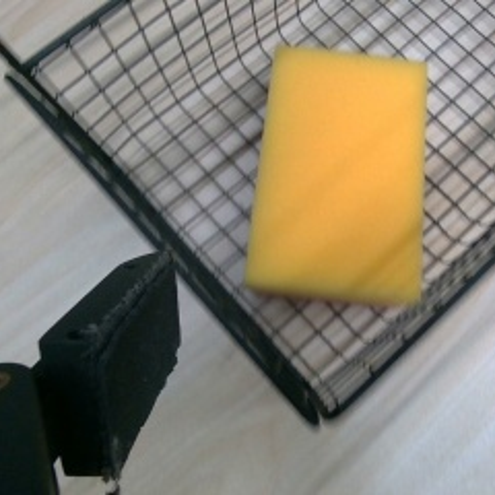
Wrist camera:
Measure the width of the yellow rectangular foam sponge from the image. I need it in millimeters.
67
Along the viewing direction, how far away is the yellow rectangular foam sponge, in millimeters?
175
